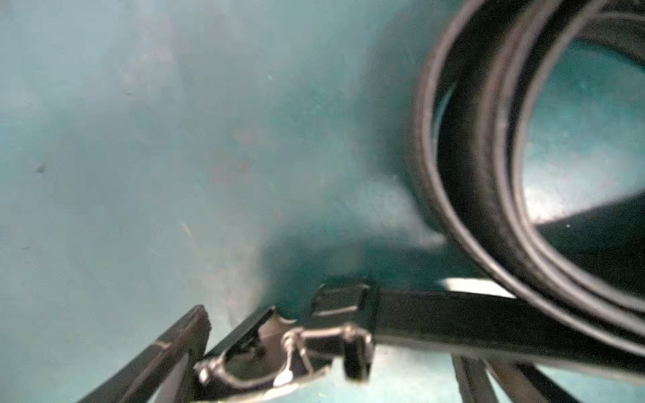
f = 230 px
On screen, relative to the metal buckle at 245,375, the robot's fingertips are higher.
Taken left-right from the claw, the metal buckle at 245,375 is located 0.025 m to the left.
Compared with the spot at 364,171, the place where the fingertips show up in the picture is lower.
